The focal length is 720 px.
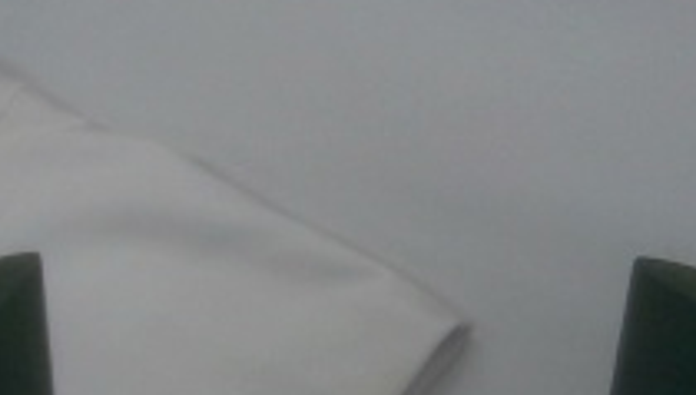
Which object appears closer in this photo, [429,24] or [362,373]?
[362,373]

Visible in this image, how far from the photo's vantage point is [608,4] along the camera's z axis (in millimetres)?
257

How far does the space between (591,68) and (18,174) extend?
7.19 inches

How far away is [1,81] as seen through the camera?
237 mm

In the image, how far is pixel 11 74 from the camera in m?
0.266

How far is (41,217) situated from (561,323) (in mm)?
149

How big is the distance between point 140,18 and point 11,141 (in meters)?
0.082

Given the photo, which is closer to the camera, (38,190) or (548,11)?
(38,190)

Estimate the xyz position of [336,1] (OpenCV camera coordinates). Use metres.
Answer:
(-0.005, -0.073, 0.275)

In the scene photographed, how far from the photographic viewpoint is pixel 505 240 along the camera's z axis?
19.4cm

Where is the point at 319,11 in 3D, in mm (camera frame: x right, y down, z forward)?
(-11, -69, 272)

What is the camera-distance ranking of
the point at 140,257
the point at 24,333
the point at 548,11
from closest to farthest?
the point at 24,333 → the point at 140,257 → the point at 548,11

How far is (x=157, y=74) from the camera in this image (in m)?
0.257

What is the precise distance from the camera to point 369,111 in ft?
0.763

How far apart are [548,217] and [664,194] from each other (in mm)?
31

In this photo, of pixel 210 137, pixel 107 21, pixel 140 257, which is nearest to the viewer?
pixel 140 257

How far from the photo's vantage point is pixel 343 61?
0.823 feet

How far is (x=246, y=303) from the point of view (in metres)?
0.186

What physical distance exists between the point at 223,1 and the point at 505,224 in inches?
5.92

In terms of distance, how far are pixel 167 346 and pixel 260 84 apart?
0.103 meters

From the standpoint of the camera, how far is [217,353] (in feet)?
0.580

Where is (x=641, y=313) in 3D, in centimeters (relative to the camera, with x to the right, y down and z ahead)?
(3.6, 1.4, 9.2)

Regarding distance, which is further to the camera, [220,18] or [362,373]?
[220,18]
